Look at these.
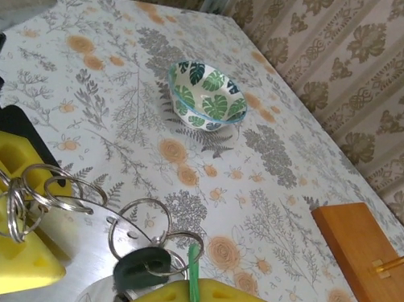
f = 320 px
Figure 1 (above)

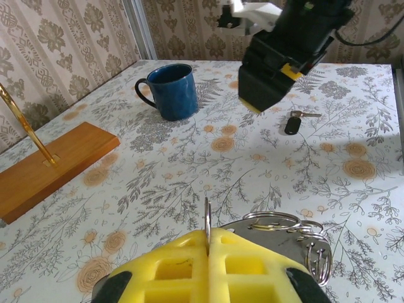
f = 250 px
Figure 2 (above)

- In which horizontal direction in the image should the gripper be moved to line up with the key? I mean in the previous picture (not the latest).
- left
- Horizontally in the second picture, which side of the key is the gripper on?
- left
